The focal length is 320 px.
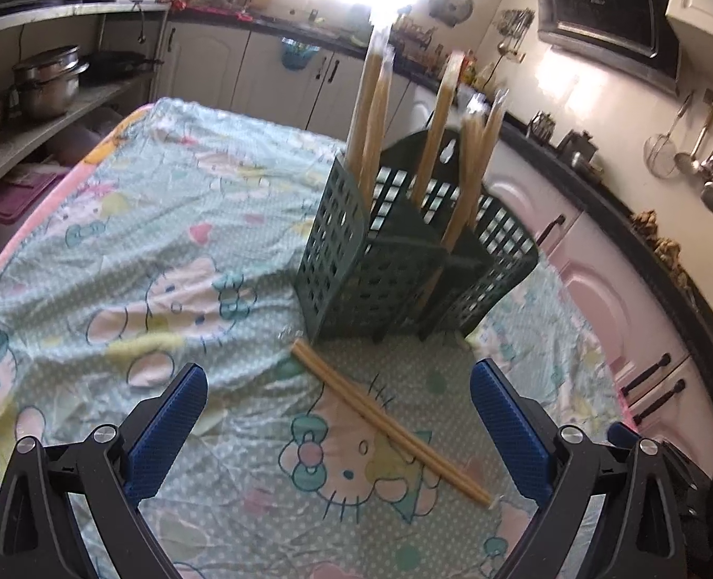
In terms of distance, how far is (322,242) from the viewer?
0.225m

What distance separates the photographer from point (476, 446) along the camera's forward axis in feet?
0.739

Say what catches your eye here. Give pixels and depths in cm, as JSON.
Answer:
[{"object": "dark green slotted utensil caddy", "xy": [387, 261], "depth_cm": 19.1}, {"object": "light green cartoon-print cloth", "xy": [151, 271], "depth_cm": 21.5}]

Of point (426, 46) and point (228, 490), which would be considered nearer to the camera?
point (228, 490)

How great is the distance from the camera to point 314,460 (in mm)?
177

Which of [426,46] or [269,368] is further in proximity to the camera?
[426,46]

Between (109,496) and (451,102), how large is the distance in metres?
0.254

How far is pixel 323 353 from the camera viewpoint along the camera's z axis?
9.35 inches

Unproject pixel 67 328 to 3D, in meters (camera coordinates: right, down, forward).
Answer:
(-0.194, 0.029, 0.153)

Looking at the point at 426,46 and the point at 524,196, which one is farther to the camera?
the point at 426,46

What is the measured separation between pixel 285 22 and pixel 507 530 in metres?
2.111

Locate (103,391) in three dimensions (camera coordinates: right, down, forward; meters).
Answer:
(-0.150, 0.063, 0.143)

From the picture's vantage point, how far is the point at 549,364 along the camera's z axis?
13.34 inches

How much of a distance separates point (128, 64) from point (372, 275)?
144.5 cm

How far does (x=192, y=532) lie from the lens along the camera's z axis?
11.7cm

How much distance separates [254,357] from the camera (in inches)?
8.27

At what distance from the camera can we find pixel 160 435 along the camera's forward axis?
65mm

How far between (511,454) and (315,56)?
1.631 m
